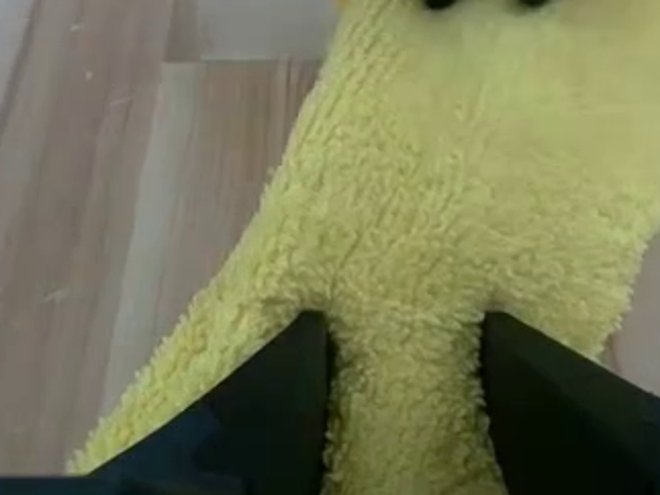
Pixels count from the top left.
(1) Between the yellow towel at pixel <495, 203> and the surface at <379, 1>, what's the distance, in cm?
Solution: around 4.5 cm
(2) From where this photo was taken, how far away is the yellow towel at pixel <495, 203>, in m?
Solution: around 0.109 m
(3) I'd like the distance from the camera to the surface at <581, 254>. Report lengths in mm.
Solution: around 109 mm
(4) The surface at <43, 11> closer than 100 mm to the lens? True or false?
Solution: false
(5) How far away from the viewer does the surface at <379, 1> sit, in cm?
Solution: around 12.3 cm
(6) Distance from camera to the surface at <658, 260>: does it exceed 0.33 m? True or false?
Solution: false
